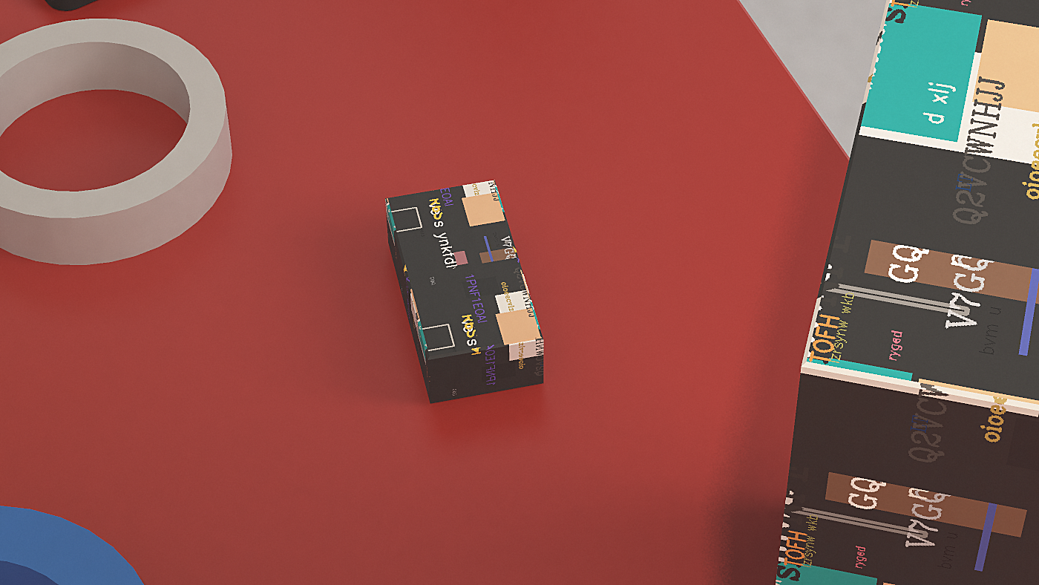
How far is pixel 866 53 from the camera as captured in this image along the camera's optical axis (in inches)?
91.33

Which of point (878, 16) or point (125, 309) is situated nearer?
point (125, 309)

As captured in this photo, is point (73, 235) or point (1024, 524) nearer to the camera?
point (1024, 524)

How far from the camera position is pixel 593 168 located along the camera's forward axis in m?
0.911

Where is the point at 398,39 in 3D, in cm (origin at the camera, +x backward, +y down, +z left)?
(-95.7, -9.6, 4.6)

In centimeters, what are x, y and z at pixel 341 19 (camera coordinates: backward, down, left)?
(-96.4, -10.5, 6.8)

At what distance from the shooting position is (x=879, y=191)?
509 mm

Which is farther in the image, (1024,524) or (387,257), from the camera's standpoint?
(387,257)

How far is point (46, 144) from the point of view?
921mm

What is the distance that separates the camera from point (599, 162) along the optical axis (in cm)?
91.3

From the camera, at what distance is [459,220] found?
33.90 inches

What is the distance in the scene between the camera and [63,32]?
92.6cm

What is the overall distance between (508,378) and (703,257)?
9.1 cm

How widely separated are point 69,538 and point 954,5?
0.331 meters

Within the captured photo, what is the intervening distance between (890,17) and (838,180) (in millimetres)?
365

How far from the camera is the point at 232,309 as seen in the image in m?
0.867

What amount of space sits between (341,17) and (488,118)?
0.080 metres
